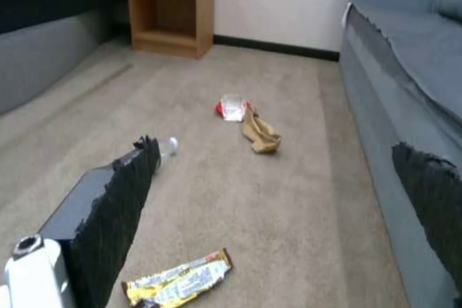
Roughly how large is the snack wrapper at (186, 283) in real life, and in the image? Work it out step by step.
Real size: about 18.8 cm
Edges: (129, 303), (231, 269)
Size in pixels = sqrt((231 - 129)^2 + (303 - 269)^2) = 108 px
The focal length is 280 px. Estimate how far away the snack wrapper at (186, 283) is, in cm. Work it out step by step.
Depth = focal length * real size / size in pixels = 280 * 18.8 / 108 = 48.7 cm
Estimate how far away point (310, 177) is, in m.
0.83
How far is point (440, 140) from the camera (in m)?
0.45
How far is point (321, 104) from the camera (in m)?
1.24
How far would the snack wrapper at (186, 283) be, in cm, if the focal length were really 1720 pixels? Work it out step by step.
Depth = focal length * real size / size in pixels = 1720 * 18.8 / 108 = 299.4 cm
